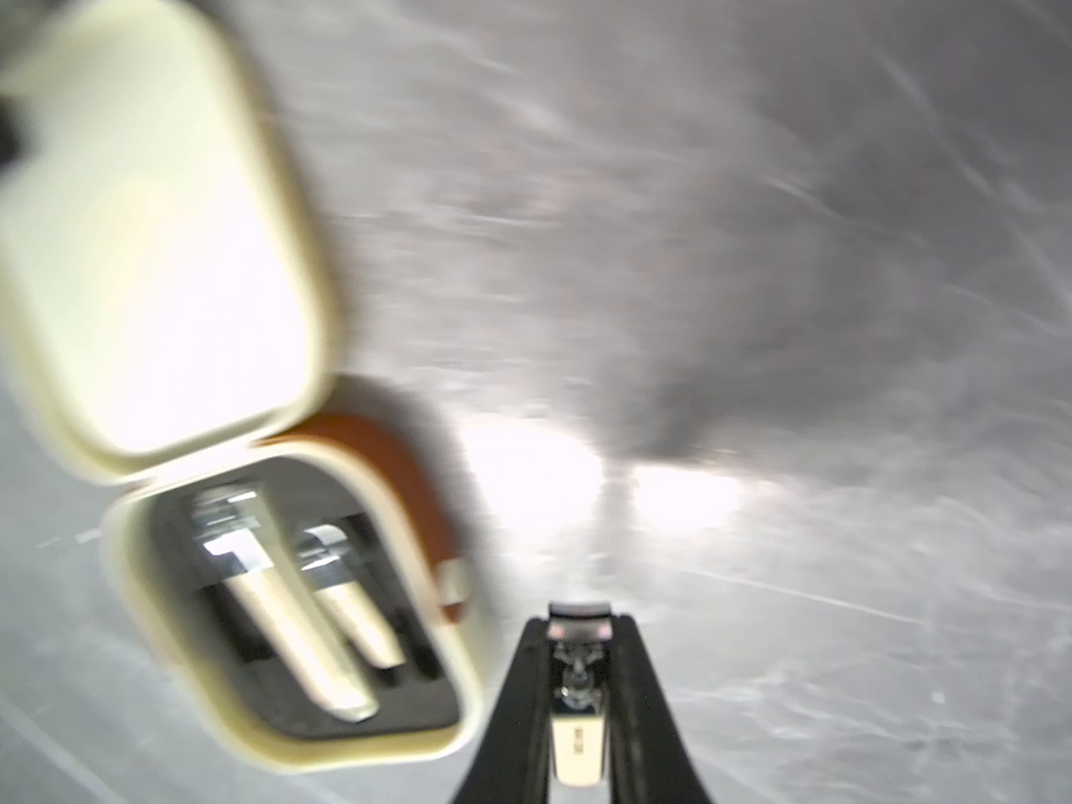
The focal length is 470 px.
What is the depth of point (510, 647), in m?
0.154
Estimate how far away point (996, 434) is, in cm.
11.2
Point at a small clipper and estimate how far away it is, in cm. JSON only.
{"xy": [234, 516], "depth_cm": 13.7}
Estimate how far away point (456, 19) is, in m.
0.106
